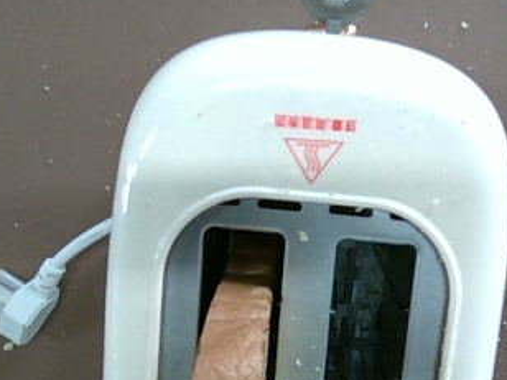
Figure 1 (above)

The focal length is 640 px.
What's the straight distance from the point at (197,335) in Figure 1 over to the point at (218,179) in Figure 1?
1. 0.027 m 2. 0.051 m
2.
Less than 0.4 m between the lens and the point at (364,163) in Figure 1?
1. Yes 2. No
1.
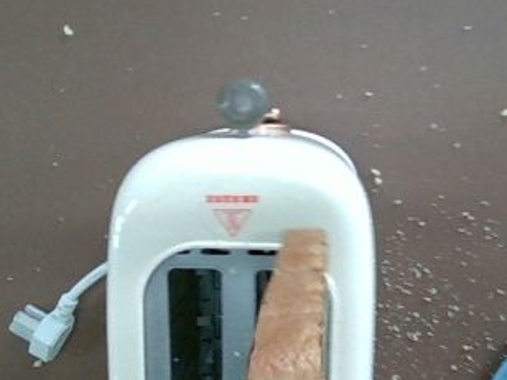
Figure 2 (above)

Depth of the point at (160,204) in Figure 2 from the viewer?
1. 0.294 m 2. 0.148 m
1.
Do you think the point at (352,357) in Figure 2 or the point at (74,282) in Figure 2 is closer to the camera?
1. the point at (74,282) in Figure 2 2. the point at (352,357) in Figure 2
2.
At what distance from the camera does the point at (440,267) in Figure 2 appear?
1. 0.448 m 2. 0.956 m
1.
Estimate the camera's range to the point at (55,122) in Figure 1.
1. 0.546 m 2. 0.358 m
2.
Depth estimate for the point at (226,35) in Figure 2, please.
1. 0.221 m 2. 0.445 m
2.
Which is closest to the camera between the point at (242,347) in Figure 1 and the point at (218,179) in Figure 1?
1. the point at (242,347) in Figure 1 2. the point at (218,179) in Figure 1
1.
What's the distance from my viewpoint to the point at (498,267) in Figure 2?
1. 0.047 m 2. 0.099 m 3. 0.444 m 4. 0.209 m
3.
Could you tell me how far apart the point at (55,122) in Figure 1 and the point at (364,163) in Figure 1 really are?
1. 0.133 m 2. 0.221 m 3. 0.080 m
2.
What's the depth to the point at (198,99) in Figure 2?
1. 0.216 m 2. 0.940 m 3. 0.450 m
3.
